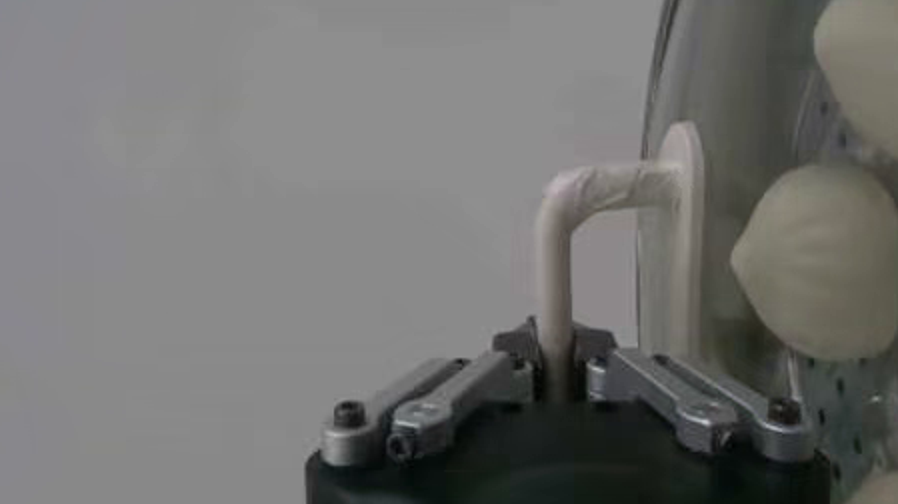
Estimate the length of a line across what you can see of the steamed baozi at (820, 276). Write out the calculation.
Actual size ~ 7.1 cm
Edges: (820, 165), (820, 359)
Apparent size = 359 - 165 = 194 px
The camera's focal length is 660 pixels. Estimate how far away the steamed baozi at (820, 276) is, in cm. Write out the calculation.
Depth = focal length * actual size / apparent size = 660 * 7.1 / 194 = 24.2 cm
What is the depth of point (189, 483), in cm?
47.8
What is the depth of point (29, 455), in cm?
47.4
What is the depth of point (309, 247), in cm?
49.1
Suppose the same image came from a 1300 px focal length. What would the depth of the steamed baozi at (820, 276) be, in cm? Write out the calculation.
Depth = focal length * actual size / apparent size = 1300 * 7.1 / 194 = 47.6 cm
